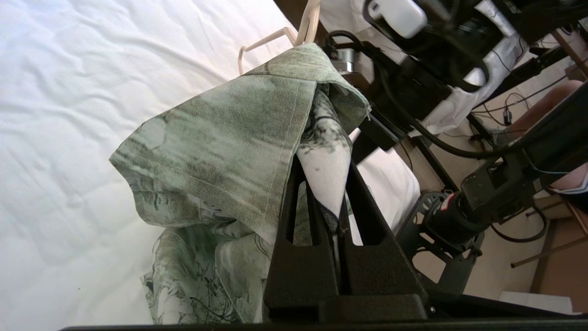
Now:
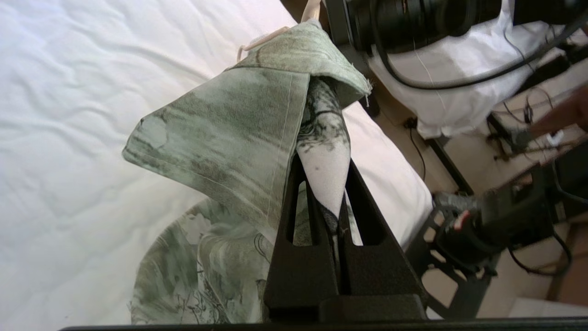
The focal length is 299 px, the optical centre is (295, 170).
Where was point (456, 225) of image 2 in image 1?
[443, 207]
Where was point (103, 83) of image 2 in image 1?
[110, 73]
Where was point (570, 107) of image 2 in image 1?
[544, 108]
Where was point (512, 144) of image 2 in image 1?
[493, 144]
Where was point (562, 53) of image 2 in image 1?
[535, 57]
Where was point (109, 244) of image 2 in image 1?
[117, 222]
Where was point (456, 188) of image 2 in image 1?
[443, 186]
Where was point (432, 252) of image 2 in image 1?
[421, 234]
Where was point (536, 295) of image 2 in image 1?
[521, 288]
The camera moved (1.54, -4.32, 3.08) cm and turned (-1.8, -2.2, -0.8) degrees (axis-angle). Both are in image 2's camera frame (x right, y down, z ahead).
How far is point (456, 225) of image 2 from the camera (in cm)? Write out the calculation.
Same point in image 1: (443, 207)
Lens distortion: small
With the camera's turn undone = (443, 207) rotated by (1.8, 2.2, 0.8) degrees = (457, 200)
Shift in y = 200 − 225 = -25 px
Pixels from centre = 200 − 170 = 30 px
Depth = (focal length × move down − pixels from centre × move ahead) / shift = (299 × (-4.32) − 30 × 3.08) / (-25) = (-1291.68 − 92.4) / (-25) = -1384.08 / (-25) = 55.4 cm
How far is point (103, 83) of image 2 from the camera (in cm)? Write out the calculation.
Same point in image 1: (110, 73)
Lens distortion: small
With the camera's turn undone = (110, 73) rotated by (1.8, 2.2, 0.8) degrees = (125, 62)
Shift in x = 125 − 103 = 22 px
Pixels from centre = 125 − 295 = -170 px
Depth = (focal length × move right − pixels from centre × move ahead) / shift = (299 × 1.54 − (-170) × 3.08) / 22 = (460.46 − (-523.6)) / 22 = 984.06 / 22 = 44.7 cm
